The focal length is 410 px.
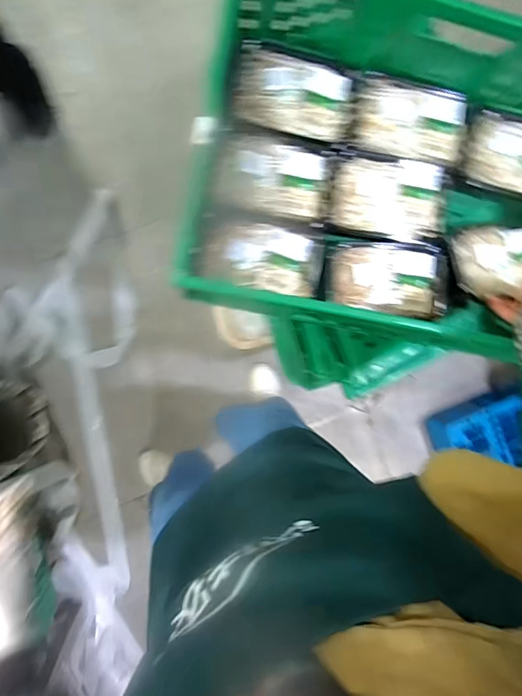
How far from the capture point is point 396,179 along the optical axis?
0.646 metres

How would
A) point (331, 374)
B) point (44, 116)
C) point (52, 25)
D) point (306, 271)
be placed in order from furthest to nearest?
point (52, 25) > point (44, 116) > point (331, 374) > point (306, 271)

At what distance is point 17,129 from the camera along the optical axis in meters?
1.265

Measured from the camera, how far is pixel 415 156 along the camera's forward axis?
642 millimetres

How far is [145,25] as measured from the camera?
142.2 cm

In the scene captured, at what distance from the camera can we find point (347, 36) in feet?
1.919

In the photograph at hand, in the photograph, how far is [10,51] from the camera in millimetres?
1159

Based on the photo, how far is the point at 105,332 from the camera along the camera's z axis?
1336 millimetres

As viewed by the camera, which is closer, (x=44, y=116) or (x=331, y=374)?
(x=331, y=374)

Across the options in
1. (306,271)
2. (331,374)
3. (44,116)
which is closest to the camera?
(306,271)

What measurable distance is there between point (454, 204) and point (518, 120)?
159 mm

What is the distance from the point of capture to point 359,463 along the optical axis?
4.640 feet

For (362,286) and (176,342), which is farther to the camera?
(176,342)

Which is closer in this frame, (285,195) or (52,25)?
(285,195)

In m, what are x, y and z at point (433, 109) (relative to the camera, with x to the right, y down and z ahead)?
(0.274, -0.377, 0.654)

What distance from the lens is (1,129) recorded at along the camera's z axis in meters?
1.292

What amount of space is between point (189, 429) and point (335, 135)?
0.997m

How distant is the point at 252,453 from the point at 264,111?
1.856ft

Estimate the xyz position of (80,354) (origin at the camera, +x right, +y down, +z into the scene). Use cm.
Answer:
(-57.9, 2.1, 132.3)

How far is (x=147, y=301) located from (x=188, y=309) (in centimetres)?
13.5

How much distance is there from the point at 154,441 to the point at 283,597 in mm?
1182

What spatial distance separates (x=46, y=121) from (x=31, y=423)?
3.096 feet

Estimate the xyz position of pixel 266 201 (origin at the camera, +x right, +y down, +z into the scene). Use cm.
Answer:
(0.9, -22.3, 62.8)
